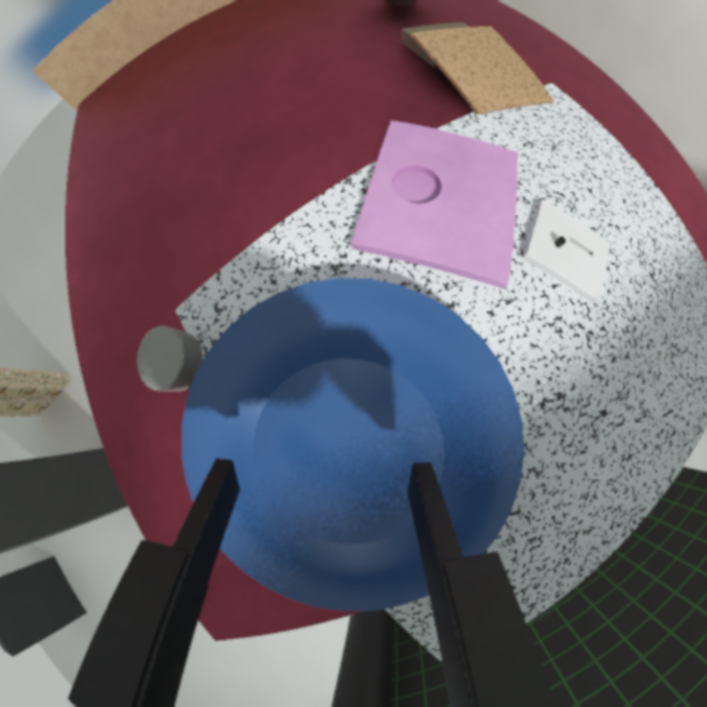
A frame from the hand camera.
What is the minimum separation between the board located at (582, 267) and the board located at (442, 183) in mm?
About 11 mm

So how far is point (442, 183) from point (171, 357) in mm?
About 212 mm

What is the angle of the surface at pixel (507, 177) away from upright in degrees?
About 90 degrees

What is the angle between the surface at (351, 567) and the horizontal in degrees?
About 22 degrees

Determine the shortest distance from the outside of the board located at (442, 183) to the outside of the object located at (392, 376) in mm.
About 26 mm

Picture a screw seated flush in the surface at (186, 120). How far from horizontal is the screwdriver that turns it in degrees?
About 90 degrees

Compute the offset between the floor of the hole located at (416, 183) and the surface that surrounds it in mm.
About 8 mm

